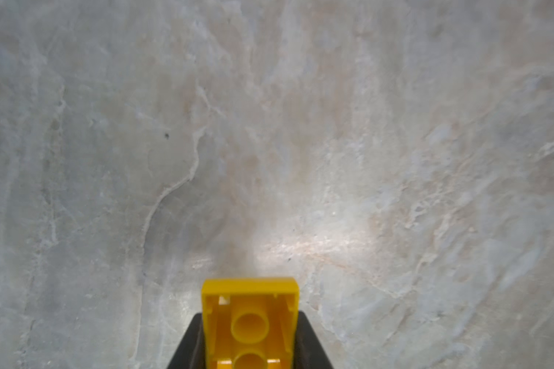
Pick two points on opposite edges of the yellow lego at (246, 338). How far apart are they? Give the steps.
Real span ≈ 2.9 cm
Edges: (205, 338), (294, 338)
Apparent span = 294 - 205 = 89 px
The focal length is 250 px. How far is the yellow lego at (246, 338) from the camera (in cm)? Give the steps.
Distance from the camera = focal length · real span / apparent span = 250 · 2.9 / 89 = 8.1 cm
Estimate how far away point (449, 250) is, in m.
0.160
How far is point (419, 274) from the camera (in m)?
0.161
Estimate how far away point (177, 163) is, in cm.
13.2
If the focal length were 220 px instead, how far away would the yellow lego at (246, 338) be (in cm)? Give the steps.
Distance from the camera = focal length · real span / apparent span = 220 · 2.9 / 89 = 7.2 cm
